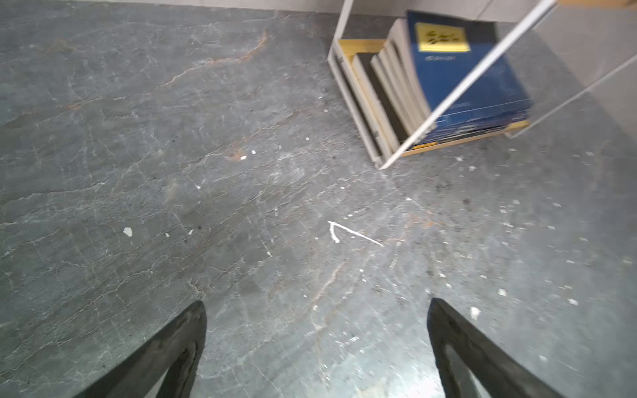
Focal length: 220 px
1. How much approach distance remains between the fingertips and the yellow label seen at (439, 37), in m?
0.262 m
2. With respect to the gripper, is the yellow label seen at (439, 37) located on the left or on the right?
Right
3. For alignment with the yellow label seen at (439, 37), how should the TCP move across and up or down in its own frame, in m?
Right 0.154 m; up 0.120 m
